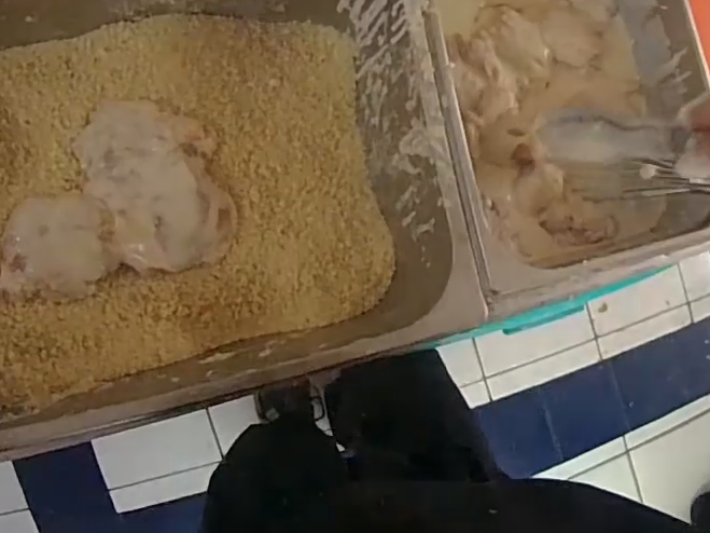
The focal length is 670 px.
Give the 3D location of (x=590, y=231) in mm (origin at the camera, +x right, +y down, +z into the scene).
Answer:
(209, -30, 565)

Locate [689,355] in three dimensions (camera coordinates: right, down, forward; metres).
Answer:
(0.789, 0.229, 1.442)

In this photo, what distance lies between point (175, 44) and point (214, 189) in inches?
4.89

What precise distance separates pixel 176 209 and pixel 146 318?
87mm

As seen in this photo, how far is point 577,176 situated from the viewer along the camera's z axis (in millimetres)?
553

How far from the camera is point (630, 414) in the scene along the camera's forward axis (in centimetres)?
140.8

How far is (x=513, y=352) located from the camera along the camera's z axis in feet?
4.45

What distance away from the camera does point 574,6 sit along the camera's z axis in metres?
0.58

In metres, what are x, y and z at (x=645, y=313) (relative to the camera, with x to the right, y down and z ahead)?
(0.654, 0.115, 1.409)

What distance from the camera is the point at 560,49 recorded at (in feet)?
1.83

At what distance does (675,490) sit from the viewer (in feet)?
4.41

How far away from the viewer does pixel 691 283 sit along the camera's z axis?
1446 millimetres

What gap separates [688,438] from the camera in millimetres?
1405

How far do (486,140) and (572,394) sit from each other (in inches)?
39.63

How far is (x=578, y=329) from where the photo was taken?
1373 millimetres
